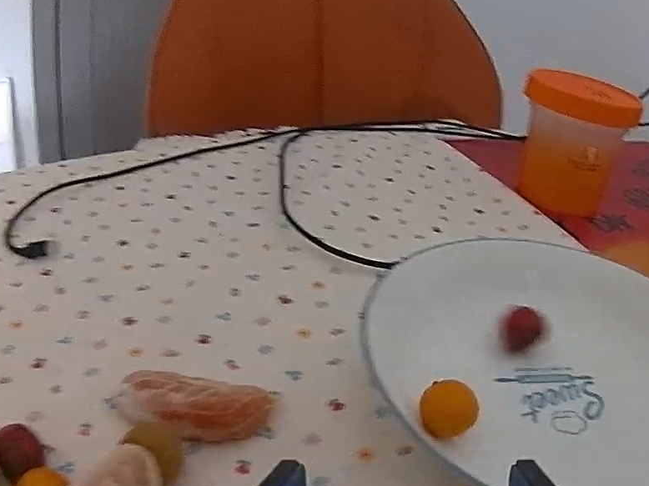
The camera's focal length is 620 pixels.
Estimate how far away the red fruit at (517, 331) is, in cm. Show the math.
Actual span: about 2.7 cm
Edge pixels: (502, 347), (538, 311)
Span in the image = sqrt((538 - 502)^2 + (347 - 311)^2) = 51 px
Distance from the camera = focal length * actual span / span in the image = 620 * 2.7 / 51 = 32.8 cm
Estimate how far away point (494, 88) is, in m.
0.804
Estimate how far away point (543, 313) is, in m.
0.353
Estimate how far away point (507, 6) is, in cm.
112.7
